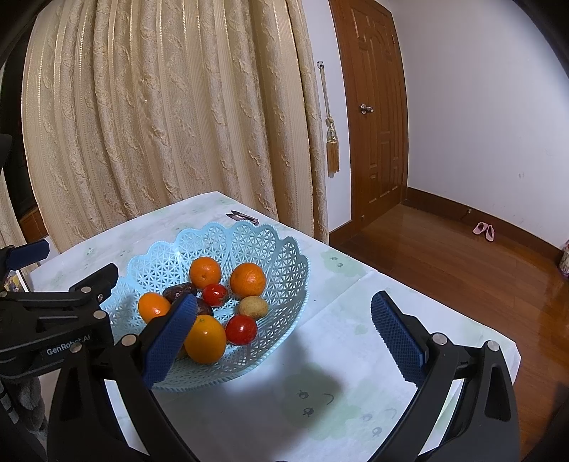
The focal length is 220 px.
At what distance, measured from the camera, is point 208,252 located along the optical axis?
27.3 centimetres

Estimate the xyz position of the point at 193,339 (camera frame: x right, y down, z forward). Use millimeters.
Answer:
(-68, 83, 144)

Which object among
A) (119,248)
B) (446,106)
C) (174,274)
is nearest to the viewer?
(174,274)

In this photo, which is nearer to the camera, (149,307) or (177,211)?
(149,307)

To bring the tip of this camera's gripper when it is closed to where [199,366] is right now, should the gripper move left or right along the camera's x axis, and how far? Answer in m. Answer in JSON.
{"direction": "left", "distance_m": 0.069}

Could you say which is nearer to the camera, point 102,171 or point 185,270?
point 185,270

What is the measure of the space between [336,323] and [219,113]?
0.759 meters

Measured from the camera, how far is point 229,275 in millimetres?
258

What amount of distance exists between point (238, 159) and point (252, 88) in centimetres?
28.8

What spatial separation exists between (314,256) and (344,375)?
163 millimetres

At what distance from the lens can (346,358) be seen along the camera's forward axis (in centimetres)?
15.2

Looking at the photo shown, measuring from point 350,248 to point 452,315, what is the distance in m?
1.442

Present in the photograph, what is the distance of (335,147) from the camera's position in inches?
46.26

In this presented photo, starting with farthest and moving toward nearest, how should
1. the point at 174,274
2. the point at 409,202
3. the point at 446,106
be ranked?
1. the point at 409,202
2. the point at 446,106
3. the point at 174,274

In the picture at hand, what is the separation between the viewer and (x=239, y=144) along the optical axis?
79.3cm

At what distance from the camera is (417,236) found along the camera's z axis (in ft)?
5.185

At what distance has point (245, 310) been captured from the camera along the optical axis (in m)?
0.187

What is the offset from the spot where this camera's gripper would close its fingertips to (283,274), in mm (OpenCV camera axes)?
(0, 6, 89)

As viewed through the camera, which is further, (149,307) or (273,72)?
(273,72)

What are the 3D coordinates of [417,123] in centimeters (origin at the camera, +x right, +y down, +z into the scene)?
(133.9, -108.2, 166.3)

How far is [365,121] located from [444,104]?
0.986m

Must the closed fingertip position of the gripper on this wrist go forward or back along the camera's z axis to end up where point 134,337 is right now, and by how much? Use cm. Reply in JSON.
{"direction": "back", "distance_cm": 6.8}

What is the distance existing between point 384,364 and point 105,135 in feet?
2.574

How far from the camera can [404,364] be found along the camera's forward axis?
0.064 m

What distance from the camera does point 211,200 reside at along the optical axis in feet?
1.735

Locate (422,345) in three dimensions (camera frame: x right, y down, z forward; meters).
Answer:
(0.050, 0.040, 0.059)

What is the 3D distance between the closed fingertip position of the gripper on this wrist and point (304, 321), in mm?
82
